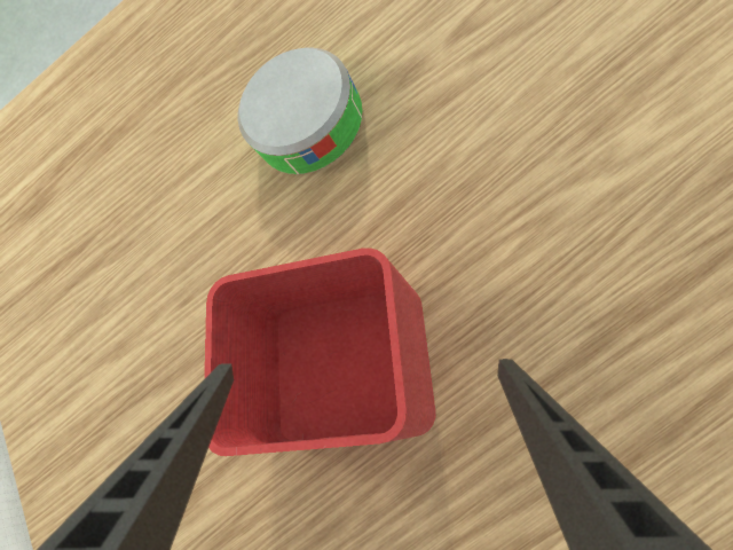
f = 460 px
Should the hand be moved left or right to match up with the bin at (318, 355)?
left
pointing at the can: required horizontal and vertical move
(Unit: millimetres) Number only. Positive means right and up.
(-41, 56)
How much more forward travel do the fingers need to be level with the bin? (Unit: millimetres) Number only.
152
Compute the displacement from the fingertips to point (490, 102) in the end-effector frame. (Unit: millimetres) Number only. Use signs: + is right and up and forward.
(84, 61, 224)
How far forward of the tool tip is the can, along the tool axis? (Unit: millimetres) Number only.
226
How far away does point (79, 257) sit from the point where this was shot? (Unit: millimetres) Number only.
379
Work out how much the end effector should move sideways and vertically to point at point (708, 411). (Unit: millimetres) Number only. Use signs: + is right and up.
(165, -77)
